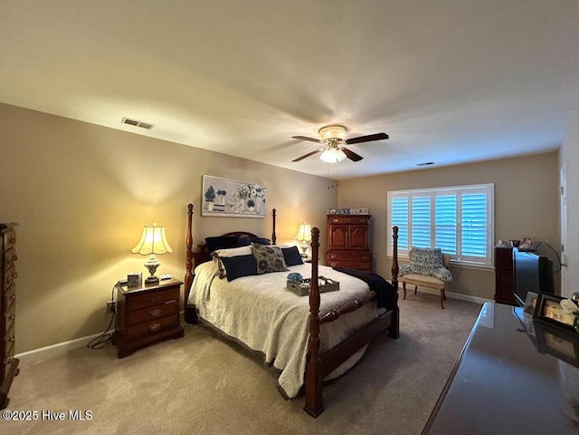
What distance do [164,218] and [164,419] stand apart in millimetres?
2291

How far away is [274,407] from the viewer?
1.85 meters

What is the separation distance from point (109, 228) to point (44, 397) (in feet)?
5.35

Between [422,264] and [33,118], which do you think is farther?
[422,264]

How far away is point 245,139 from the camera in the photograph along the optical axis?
321 centimetres

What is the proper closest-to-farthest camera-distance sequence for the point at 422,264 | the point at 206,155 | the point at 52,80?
the point at 52,80
the point at 206,155
the point at 422,264

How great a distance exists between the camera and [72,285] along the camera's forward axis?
2648 millimetres

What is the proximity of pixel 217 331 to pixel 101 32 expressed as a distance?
2913mm

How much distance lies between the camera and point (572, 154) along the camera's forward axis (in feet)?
7.63

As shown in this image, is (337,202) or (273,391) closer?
(273,391)

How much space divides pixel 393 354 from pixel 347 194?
410cm

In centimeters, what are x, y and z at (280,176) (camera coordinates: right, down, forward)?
(-17, -83, 483)

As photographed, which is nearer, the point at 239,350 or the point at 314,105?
the point at 314,105

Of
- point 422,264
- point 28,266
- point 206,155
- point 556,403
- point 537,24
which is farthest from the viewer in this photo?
point 422,264

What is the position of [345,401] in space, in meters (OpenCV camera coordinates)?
(0.45, 1.47, 1.92)

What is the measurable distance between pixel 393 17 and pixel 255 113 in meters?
1.47

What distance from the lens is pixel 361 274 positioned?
3.05 meters

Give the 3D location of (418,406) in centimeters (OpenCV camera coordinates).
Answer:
(101, 147, 187)

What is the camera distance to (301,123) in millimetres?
2672

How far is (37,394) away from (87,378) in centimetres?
31

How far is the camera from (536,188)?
3775mm

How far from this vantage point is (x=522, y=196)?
3.90 metres

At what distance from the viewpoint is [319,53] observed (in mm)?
1574
